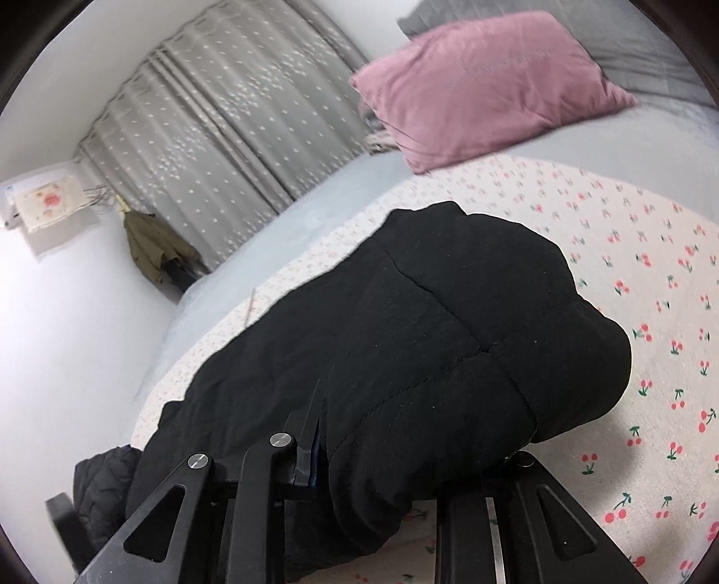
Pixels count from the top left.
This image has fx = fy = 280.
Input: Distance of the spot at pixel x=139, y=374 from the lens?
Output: Around 1.460 metres
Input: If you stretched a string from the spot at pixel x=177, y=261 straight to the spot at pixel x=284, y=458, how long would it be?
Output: Around 2.684 metres
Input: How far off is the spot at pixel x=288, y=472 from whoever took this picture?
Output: Around 0.070 metres
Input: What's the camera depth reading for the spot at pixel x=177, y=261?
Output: Around 2.120 metres
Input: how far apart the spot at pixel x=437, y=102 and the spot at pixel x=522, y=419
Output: Around 0.709 metres
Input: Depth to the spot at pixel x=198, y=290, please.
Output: Around 1.446 metres
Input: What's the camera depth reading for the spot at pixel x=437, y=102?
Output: Around 0.508 metres
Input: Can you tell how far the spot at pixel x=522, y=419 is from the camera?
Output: Around 0.063 metres
